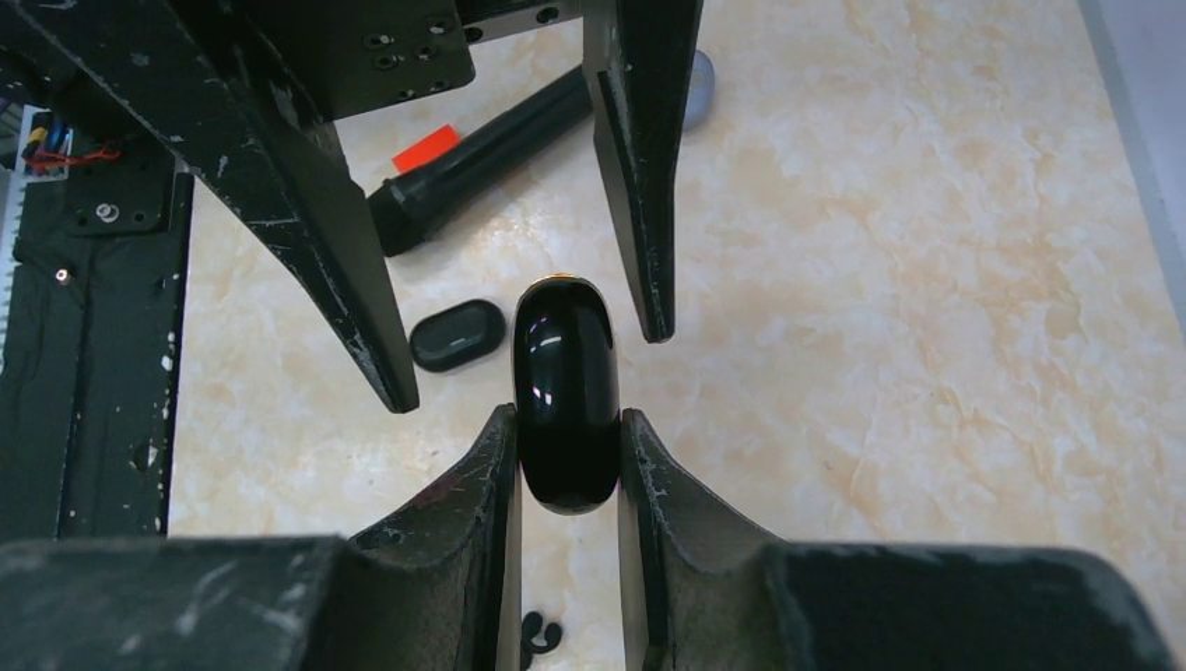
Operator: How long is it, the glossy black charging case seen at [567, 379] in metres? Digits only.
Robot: 0.05
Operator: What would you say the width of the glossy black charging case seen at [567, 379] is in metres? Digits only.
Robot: 0.02
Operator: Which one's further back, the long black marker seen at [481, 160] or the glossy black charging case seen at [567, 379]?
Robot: long black marker
